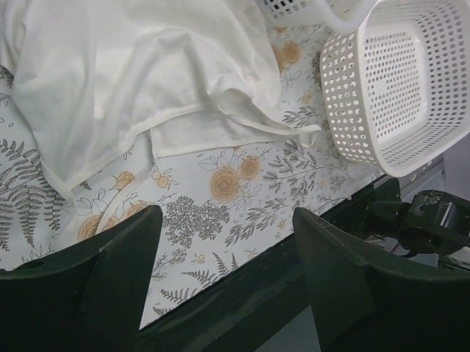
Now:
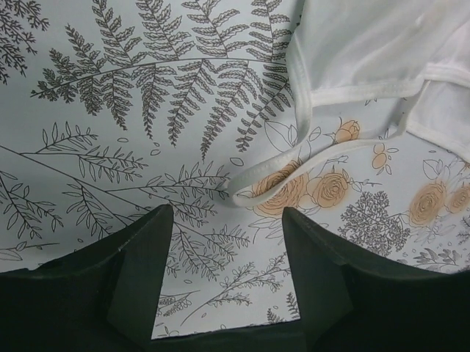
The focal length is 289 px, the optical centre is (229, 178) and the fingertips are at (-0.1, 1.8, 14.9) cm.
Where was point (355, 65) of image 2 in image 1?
[84, 154]
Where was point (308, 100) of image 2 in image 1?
[64, 188]
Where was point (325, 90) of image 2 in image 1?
[73, 177]
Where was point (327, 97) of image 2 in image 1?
[77, 179]
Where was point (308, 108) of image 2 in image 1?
[68, 192]
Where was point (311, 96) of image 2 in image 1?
[65, 185]
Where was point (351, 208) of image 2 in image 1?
[165, 217]
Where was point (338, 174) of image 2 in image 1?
[138, 205]
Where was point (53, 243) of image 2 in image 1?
out of view
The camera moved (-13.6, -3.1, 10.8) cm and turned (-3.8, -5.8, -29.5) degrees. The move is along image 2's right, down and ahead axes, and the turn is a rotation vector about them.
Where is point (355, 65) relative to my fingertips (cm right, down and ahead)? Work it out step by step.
Same point in image 1: (84, 154)
Lens distortion: small
With the camera's turn undone = (84, 154) rotated by (3.8, 5.8, 29.5) degrees = (150, 77)
Disparity in x = 150 - 355 = -205 px
Pixels from centre = 150 - 229 = -79 px
Depth = (focal length × move right - pixels from centre × move ahead) / disparity = (289 × (-13.6) - (-79) × 10.8) / (-205) = (-3930.4 - (-853.2)) / (-205) = -3077.2 / (-205) = 15.0 cm
Right of the camera = (x - centre x) × depth / focal length = (355 - 229) × 15.0 / 289 = 6.5 cm
Down from the camera = (y - centre y) × depth / focal length = (65 - 178) × 15.0 / 289 = -5.9 cm
Offset = (right, down, depth) - fingertips = (6.5, -5.9, 15.0) - (-0.1, 1.8, 14.9) = (6.6, -7.7, 0.1) cm
Would the fingertips close on that exact spot? no
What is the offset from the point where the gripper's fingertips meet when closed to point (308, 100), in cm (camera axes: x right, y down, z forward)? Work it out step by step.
Same point in image 1: (64, 188)
Lens distortion: small
With the camera's turn undone = (64, 188) rotated by (3.8, 5.8, 29.5) degrees = (119, 98)
Disparity in x = 119 - 308 = -189 px
Pixels from centre = 119 - 229 = -110 px
Depth = (focal length × move right - pixels from centre × move ahead) / disparity = (289 × (-13.6) - (-110) × 10.8) / (-189) = (-3930.4 - (-1188)) / (-189) = -2742.4 / (-189) = 14.5 cm
Right of the camera = (x - centre x) × depth / focal length = (308 - 229) × 14.5 / 289 = 4.0 cm
Down from the camera = (y - centre y) × depth / focal length = (100 - 178) × 14.5 / 289 = -3.9 cm
Offset = (right, down, depth) - fingertips = (4.0, -3.9, 14.5) - (-0.1, 1.8, 14.9) = (4.1, -5.7, -0.4) cm
Would the fingertips close on that exact spot? no
